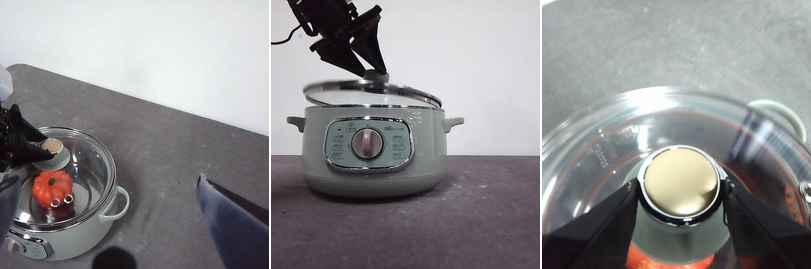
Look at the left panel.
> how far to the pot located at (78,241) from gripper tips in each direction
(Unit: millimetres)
55 millimeters to the left, 263 millimeters down, 229 millimeters forward.
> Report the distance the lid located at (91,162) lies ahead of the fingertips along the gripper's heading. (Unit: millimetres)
About 396 millimeters.
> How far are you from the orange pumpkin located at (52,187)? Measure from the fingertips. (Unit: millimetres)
About 388 millimeters.
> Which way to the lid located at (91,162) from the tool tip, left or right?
Left.
